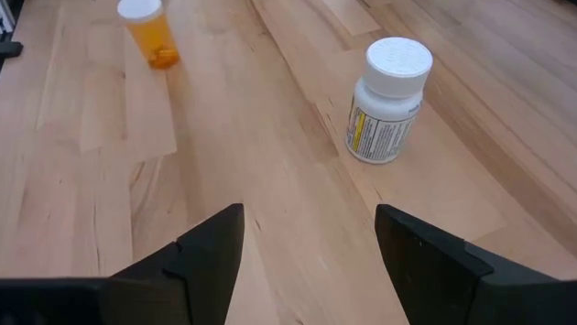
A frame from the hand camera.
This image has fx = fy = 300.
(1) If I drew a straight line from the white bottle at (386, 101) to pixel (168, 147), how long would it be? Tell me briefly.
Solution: approx 198 mm
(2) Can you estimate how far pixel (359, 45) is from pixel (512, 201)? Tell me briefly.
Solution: Roughly 231 mm.
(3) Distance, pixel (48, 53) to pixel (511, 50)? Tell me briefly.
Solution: Close to 567 mm.
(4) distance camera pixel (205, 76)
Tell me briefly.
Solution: 338 mm.
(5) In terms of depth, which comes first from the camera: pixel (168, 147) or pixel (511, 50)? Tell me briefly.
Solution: Should be pixel (168, 147).
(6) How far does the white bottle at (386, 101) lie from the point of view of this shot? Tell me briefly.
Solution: About 207 mm.
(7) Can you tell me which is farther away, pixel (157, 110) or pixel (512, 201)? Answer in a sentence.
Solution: It's pixel (157, 110).
